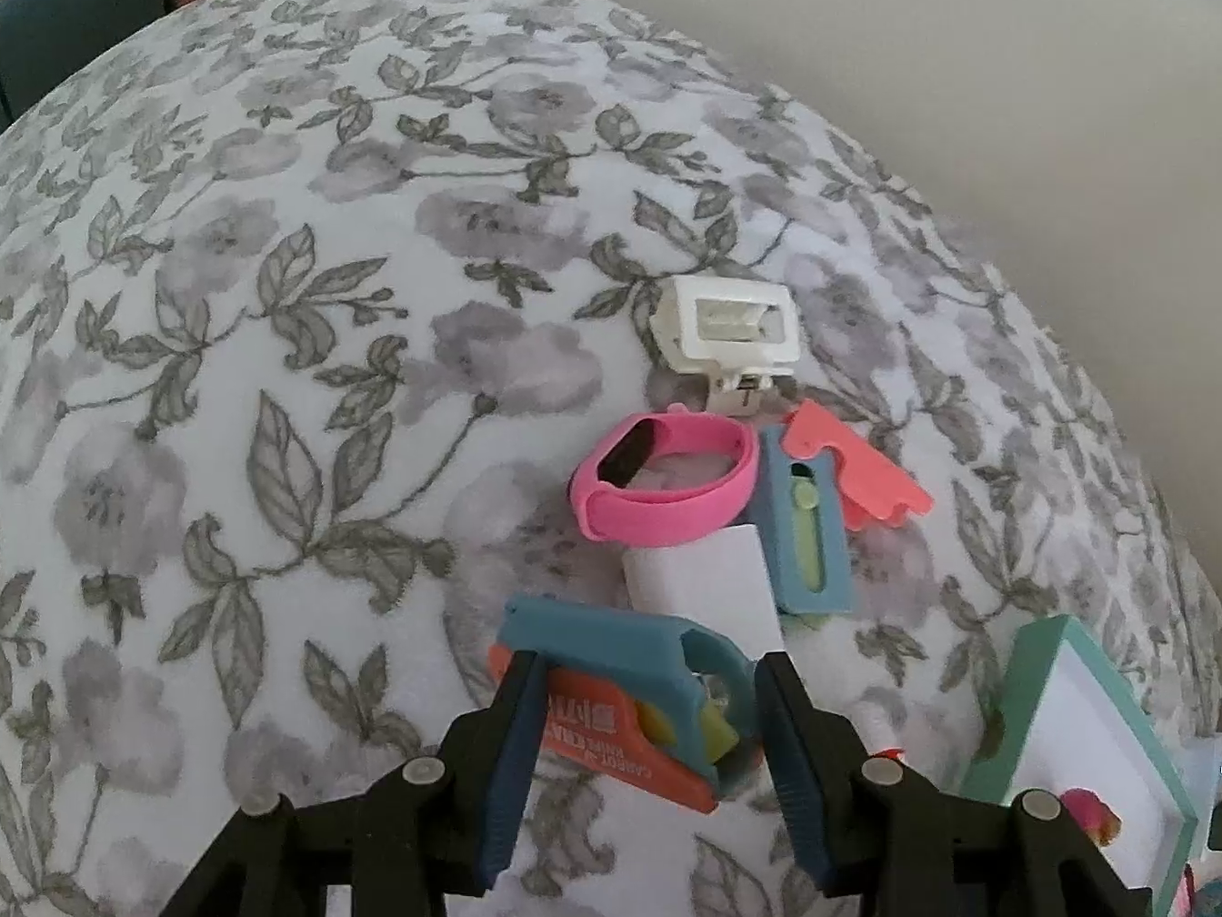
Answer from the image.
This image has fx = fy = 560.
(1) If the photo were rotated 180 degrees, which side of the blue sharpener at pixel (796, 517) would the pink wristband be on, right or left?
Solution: right
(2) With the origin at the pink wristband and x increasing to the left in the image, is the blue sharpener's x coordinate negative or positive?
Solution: negative
